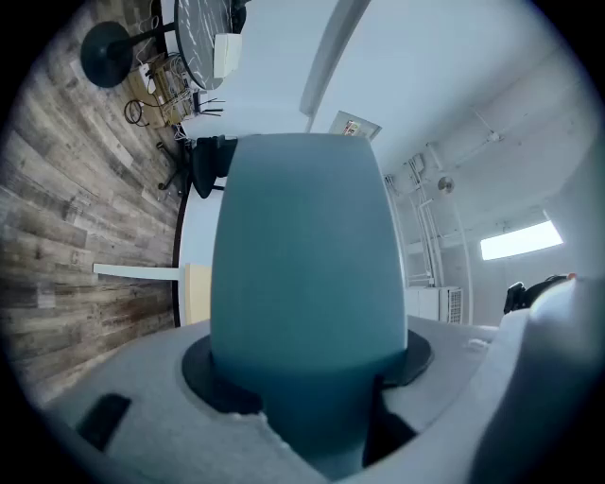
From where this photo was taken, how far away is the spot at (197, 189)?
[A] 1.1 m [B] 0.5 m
A
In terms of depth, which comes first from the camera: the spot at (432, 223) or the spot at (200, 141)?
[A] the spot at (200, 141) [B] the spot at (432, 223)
A
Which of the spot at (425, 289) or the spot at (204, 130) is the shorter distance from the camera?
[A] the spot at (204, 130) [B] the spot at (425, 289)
A
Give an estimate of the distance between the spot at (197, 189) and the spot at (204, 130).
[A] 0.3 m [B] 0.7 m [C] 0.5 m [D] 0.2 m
B
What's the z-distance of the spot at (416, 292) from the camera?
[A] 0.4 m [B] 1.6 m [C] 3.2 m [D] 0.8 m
B
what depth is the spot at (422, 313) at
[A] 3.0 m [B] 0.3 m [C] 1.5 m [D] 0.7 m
C
